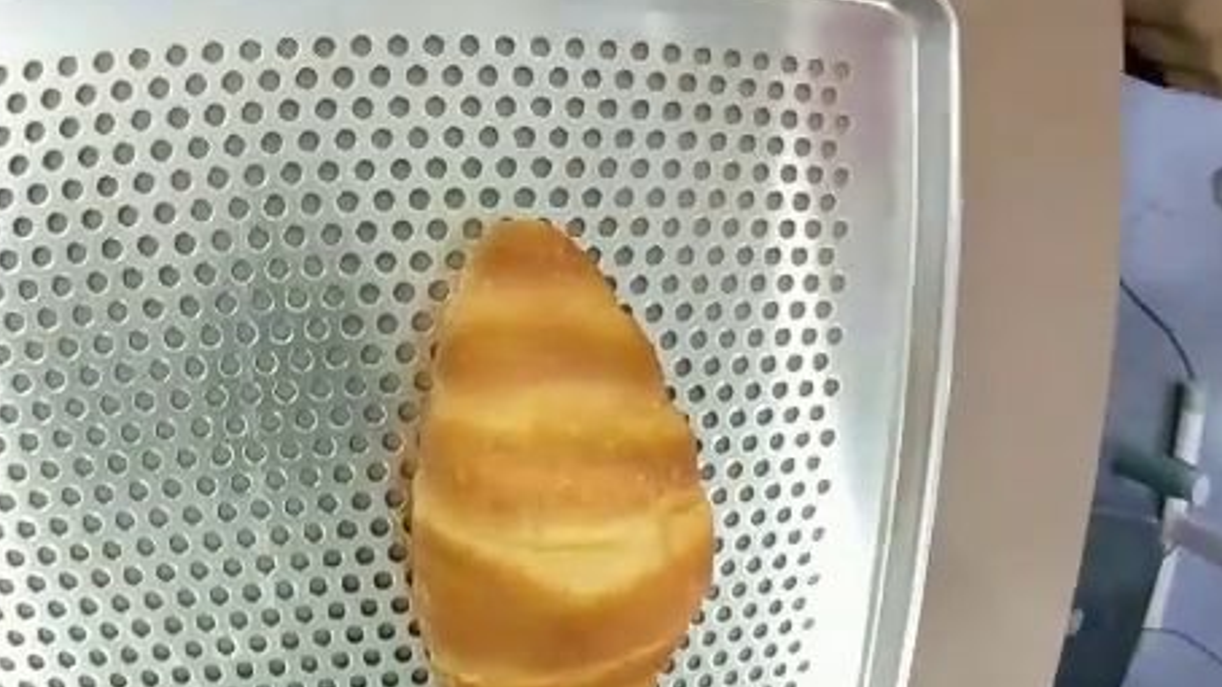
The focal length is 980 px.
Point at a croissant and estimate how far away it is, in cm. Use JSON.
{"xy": [558, 513], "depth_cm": 19.3}
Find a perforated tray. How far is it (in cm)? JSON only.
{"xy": [17, 351], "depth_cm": 20.4}
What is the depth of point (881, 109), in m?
0.229
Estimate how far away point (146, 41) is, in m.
0.190
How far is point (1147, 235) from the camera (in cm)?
130.2
